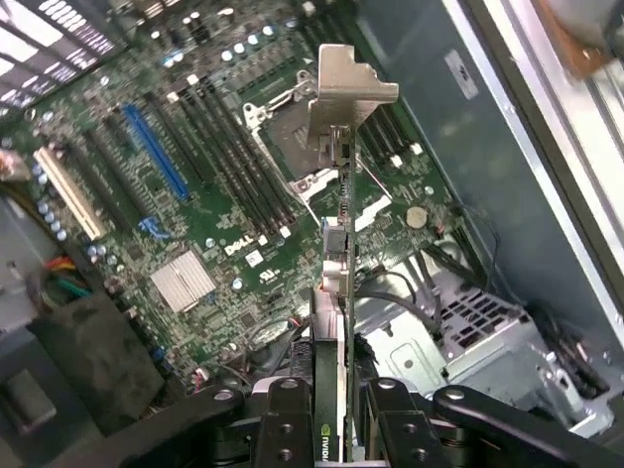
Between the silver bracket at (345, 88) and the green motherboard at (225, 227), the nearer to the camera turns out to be the silver bracket.
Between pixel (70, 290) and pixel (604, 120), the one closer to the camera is pixel (70, 290).
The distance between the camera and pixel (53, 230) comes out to 337 mm.
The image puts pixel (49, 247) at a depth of 334 mm.
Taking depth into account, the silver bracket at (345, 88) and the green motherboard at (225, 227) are 252 mm apart.
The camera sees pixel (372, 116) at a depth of 347 mm.
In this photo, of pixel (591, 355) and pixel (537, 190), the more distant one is pixel (591, 355).
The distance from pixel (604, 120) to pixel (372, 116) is 241 mm.
